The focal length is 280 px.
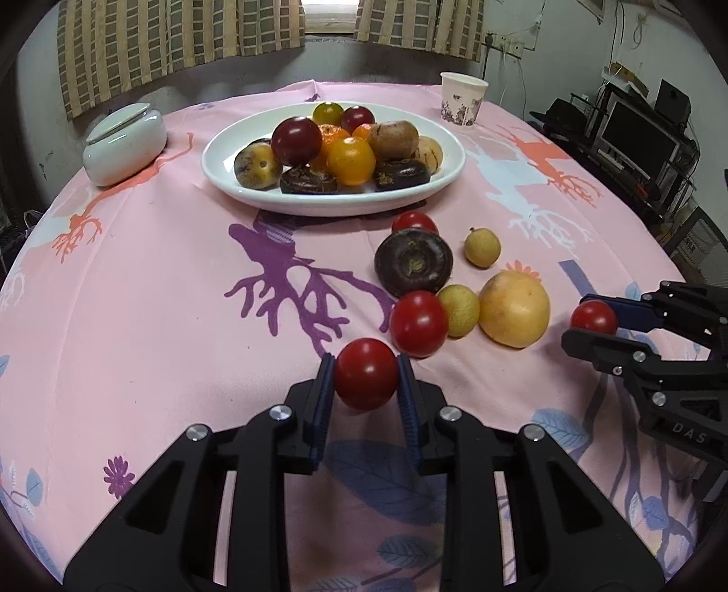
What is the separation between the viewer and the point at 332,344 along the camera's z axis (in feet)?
0.465

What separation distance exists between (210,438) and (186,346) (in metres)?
0.089

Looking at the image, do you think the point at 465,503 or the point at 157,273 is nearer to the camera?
the point at 465,503

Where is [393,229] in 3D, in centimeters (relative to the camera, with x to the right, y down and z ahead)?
(1.9, -3.8, 17.6)

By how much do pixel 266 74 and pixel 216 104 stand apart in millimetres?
479

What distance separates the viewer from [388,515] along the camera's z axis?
91 mm

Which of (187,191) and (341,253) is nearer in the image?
(341,253)

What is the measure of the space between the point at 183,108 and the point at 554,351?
3.753ft

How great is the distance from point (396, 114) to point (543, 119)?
3.584ft

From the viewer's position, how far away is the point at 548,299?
0.137m

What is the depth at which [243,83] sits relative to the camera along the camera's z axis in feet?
2.295

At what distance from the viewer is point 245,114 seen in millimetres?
329

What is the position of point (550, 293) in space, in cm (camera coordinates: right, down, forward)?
(13.7, 0.4, 17.2)

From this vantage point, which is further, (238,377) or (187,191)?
(187,191)

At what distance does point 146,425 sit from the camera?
0.327ft

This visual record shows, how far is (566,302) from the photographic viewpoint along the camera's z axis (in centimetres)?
16.9

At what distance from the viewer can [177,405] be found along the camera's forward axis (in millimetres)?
110

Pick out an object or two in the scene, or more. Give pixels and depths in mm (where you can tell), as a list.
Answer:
- white oval plate [228,175]
- small round red tomato [365,380]: 102 mm
- pink printed tablecloth [150,291]: 150 mm
- dark purple flat fruit [413,261]: 149 mm
- large round yellow fruit [514,309]: 131 mm
- small yellow-green fruit [460,310]: 138 mm
